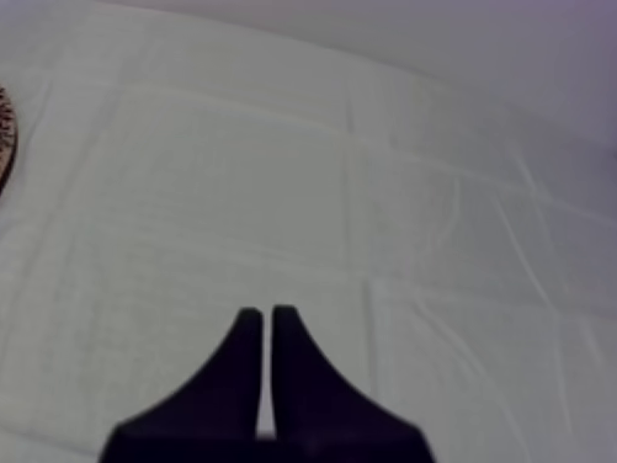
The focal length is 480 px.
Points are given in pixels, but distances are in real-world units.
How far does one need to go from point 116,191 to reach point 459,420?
11.91 inches

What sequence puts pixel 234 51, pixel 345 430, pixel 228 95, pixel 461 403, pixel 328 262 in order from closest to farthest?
pixel 345 430 → pixel 461 403 → pixel 328 262 → pixel 228 95 → pixel 234 51

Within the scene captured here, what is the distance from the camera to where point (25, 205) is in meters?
0.316

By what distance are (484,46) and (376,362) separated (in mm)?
496

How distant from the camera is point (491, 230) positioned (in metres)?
0.447

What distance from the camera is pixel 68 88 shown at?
16.41 inches

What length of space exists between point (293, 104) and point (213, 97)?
0.085 m

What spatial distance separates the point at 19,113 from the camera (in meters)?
0.375

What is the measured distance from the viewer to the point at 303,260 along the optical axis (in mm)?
355

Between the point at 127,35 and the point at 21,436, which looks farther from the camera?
the point at 127,35

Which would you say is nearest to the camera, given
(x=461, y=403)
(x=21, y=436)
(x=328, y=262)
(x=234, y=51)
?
(x=21, y=436)

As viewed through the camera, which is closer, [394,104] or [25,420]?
[25,420]

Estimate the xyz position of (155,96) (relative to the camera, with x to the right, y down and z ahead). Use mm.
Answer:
(-149, -133, 440)

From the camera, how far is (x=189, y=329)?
0.288 m

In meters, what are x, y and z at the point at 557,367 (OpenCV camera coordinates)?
(0.210, 0.113, 0.352)

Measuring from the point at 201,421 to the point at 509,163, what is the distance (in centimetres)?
56.4

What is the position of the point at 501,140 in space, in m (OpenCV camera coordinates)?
(0.253, -0.118, 0.581)

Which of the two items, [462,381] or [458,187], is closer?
[462,381]

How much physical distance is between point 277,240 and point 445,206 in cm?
18.2

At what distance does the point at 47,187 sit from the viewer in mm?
332

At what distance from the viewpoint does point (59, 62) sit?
0.444m

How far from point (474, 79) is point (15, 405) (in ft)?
2.175

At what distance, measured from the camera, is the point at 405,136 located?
51.7 cm
